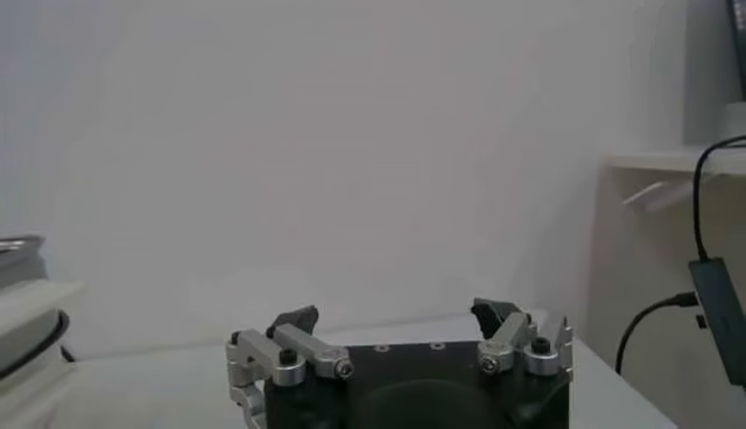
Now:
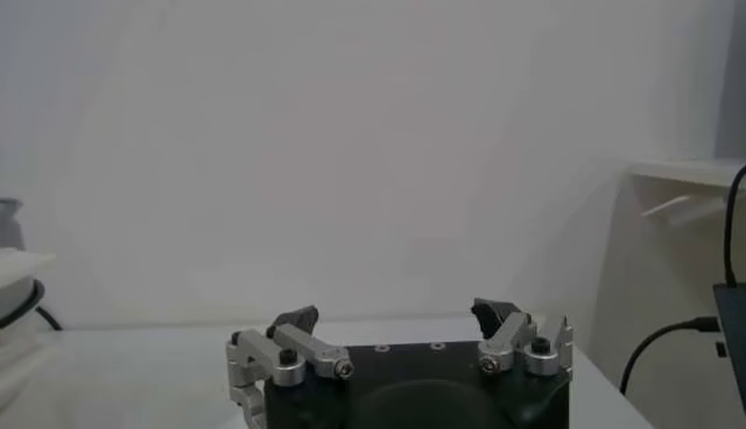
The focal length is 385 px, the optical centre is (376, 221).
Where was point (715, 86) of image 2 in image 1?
[676, 79]
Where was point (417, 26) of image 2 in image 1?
[397, 41]
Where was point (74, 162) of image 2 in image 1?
[73, 194]
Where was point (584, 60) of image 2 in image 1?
[555, 62]
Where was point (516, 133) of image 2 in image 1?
[498, 135]
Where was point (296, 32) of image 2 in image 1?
[283, 54]
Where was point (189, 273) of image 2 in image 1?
[193, 293]
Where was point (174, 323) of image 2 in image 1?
[181, 344]
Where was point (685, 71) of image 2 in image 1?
[648, 67]
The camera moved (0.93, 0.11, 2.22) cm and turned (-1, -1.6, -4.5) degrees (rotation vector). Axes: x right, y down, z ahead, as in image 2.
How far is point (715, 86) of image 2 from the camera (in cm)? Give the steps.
Match in image 1: (676, 79)
Lens distortion: small
Without the rotation = (676, 79) rotated by (1, 1.6, 4.5) degrees = (707, 93)
Shift in x = 707 − 715 = -8 px, too small to triangulate
Depth by eye ≈ 48.0 cm
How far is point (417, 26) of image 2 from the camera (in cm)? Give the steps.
Match in image 1: (397, 41)
Lens distortion: small
Without the rotation = (397, 41) rotated by (1, 1.6, 4.5) degrees = (423, 35)
Shift in y = 35 − 26 = 9 px, too small to triangulate
Depth by eye ≈ 47.1 cm
